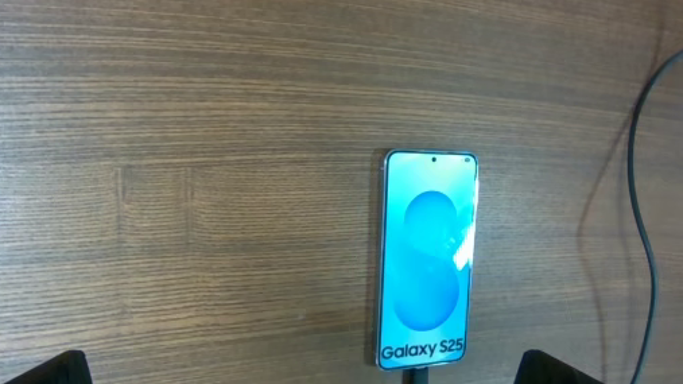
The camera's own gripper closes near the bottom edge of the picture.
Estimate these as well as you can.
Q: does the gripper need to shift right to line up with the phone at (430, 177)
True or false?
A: True.
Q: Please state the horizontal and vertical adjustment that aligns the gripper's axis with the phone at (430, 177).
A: Right: 8.2 centimetres and down: 2.9 centimetres.
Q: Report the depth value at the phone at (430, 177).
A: 28.7 centimetres.
